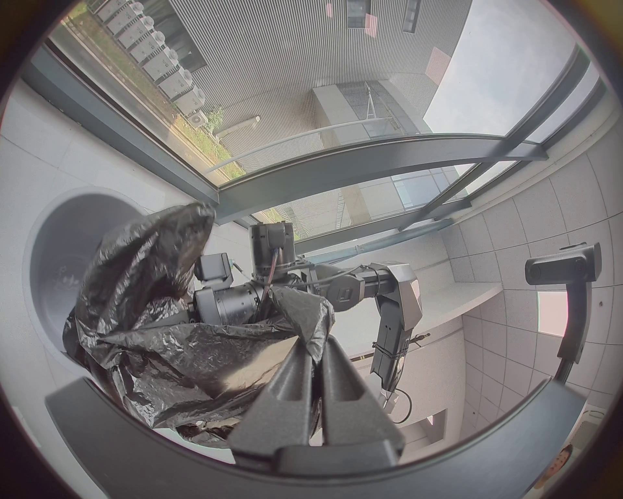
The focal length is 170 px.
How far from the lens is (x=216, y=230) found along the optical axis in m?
0.781
